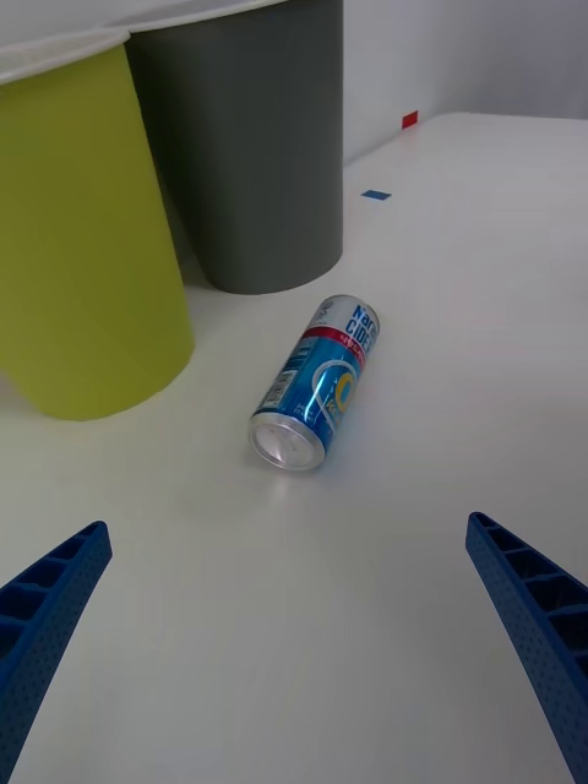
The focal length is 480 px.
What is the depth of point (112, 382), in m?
0.372
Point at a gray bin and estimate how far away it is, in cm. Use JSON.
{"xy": [248, 131], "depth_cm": 37.1}
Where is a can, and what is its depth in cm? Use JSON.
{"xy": [303, 412], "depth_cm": 29.0}
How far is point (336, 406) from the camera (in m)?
0.307
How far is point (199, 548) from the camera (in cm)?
28.7
